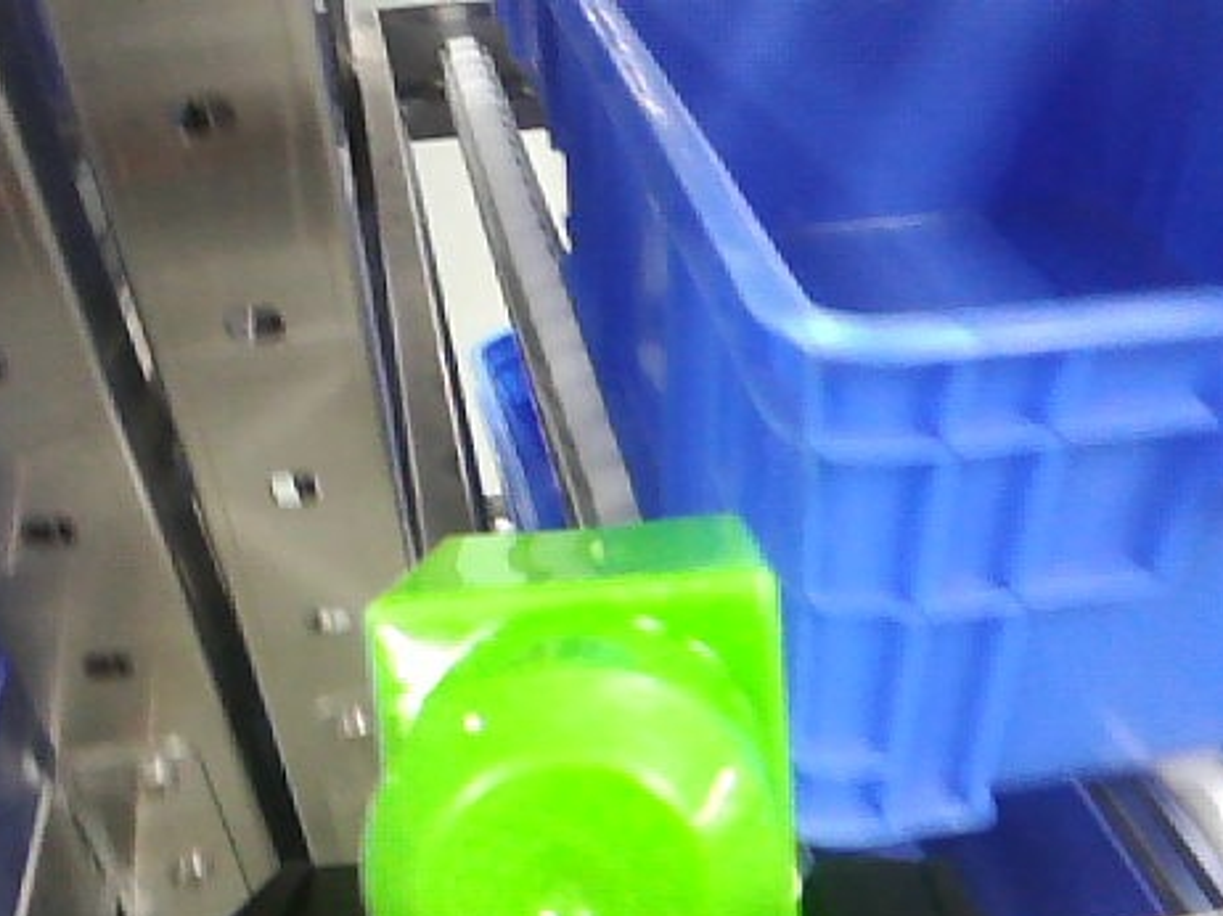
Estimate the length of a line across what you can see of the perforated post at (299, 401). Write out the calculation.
Real size ≈ 5.1 cm
Edge pixels: (179, 437), (379, 378)
Size in pixels = sqrt((379 - 179)^2 + (437 - 378)^2) = 209 px
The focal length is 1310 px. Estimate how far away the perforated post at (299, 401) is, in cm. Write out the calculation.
Distance = focal length * real size / size in pixels = 1310 * 5.1 / 209 = 32.0 cm
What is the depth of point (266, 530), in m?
0.342
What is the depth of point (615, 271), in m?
0.516
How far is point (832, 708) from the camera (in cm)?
36.0
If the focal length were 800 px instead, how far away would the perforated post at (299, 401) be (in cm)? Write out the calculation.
Distance = focal length * real size / size in pixels = 800 * 5.1 / 209 = 19.5 cm
